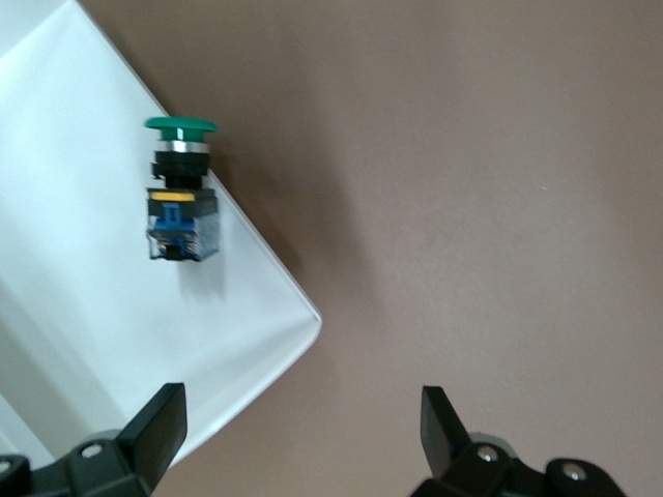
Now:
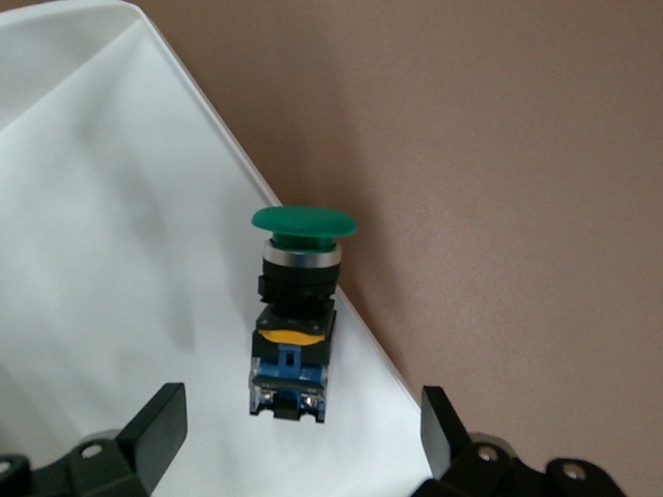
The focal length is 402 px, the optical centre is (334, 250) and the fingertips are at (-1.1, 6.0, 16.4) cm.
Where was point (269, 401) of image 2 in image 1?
[163, 250]
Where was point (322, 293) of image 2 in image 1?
[193, 170]
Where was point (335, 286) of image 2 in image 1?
[207, 170]
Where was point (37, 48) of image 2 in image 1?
out of view
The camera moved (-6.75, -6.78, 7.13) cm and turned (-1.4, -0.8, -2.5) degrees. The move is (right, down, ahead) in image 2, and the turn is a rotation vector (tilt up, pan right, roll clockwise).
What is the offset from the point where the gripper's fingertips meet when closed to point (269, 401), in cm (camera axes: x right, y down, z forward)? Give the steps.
In image 1: (163, 250)
Lens distortion: small
Corrected for the turn = (163, 250) rotated by (1.4, 0.8, 2.5) degrees = (170, 233)
Disparity in y = 233 - 401 = -168 px
Pixels from centre = 233 - 250 = -17 px
Depth = (focal length * move down - pixels from centre * move ahead) / disparity = (402 * (-6.78) - (-17) * 7.13) / (-168) = (-2725.56 - (-121.21)) / (-168) = -2604.35 / (-168) = 15.5 cm
Right of the camera = (x - centre x) * depth / focal length = (269 - 334) * 15.5 / 402 = -2.5 cm
Down from the camera = (y - centre y) * depth / focal length = (401 - 250) * 15.5 / 402 = 5.8 cm
From the fingertips = (right, down, depth) - fingertips = (-2.5, 5.8, 15.5) - (-1.1, 6.0, 16.4) = (-1.4, -0.2, -0.9) cm
Between the fingers? yes
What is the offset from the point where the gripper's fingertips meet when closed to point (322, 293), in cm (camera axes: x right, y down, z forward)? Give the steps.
In image 1: (193, 170)
Lens distortion: small
Corrected for the turn = (193, 170) rotated by (1.4, 0.8, 2.5) degrees = (202, 154)
Disparity in y = 154 - 293 = -139 px
Pixels from centre = 154 - 250 = -96 px
Depth = (focal length * move down - pixels from centre * move ahead) / disparity = (402 * (-6.78) - (-96) * 7.13) / (-139) = (-2725.56 - (-684.48)) / (-139) = -2041.08 / (-139) = 14.7 cm
Right of the camera = (x - centre x) * depth / focal length = (322 - 334) * 14.7 / 402 = -0.4 cm
Down from the camera = (y - centre y) * depth / focal length = (293 - 250) * 14.7 / 402 = 1.6 cm
From the fingertips = (right, down, depth) - fingertips = (-0.4, 1.6, 14.7) - (-1.1, 6.0, 16.4) = (0.7, -4.4, -1.7) cm
Between the fingers? no
